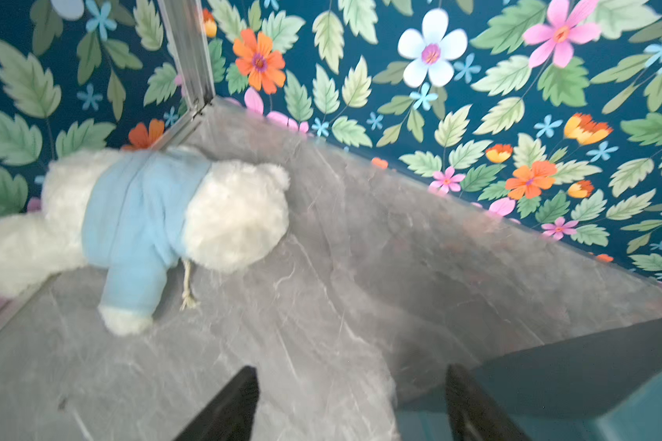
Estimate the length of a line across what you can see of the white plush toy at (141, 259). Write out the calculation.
Real span ≈ 16.1 cm
Opposite edges: (141, 151), (141, 331)
Apparent span = 331 - 151 = 180 px
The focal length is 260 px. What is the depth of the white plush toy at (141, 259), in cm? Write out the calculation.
Depth = focal length · real span / apparent span = 260 · 16.1 / 180 = 23.3 cm
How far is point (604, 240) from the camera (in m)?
0.516
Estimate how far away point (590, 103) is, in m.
0.358
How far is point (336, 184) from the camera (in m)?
0.434
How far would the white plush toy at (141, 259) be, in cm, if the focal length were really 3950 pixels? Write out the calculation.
Depth = focal length · real span / apparent span = 3950 · 16.1 / 180 = 353.3 cm
